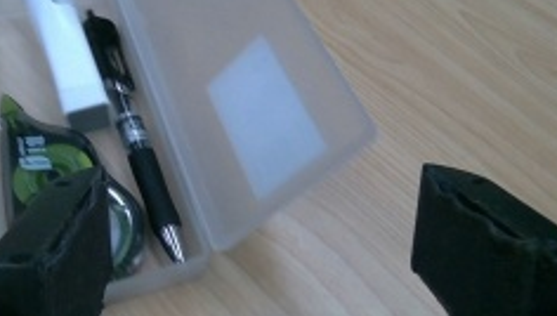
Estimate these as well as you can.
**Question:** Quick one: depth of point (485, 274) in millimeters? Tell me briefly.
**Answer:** About 81 millimeters.

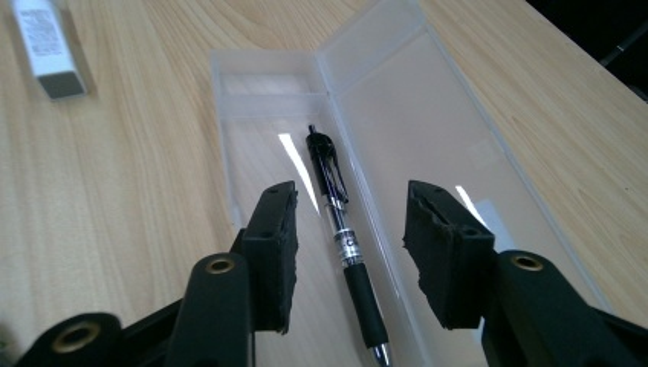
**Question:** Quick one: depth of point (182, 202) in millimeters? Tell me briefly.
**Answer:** About 177 millimeters.

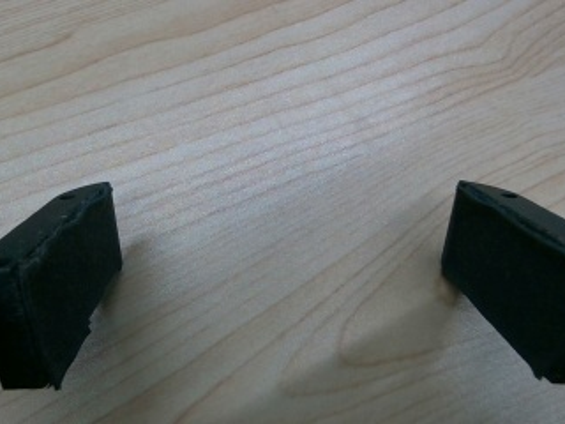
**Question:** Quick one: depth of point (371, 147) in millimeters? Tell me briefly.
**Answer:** About 114 millimeters.

